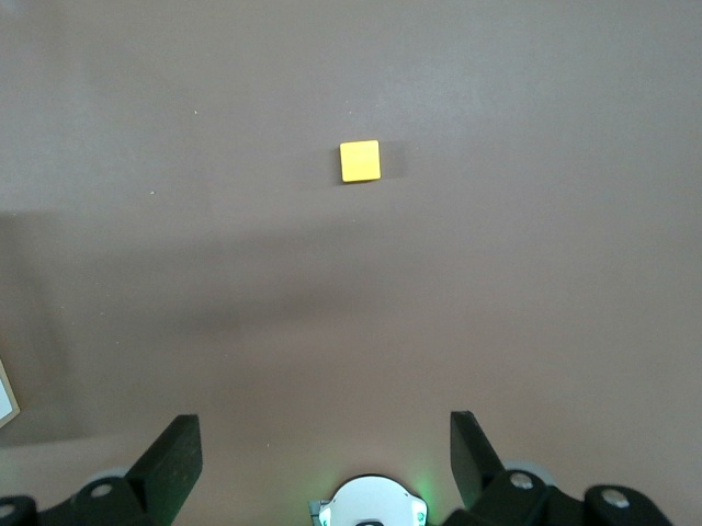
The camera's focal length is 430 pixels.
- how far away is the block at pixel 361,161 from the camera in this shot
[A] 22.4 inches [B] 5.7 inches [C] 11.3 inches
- [A] 22.4 inches
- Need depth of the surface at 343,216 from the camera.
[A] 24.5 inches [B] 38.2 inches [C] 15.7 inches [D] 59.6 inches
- [A] 24.5 inches
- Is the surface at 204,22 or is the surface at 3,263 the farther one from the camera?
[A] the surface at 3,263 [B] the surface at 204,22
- [A] the surface at 3,263
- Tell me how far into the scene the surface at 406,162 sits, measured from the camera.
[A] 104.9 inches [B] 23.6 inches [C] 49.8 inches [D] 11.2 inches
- [B] 23.6 inches
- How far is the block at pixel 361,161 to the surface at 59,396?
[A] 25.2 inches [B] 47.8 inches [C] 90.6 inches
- [A] 25.2 inches
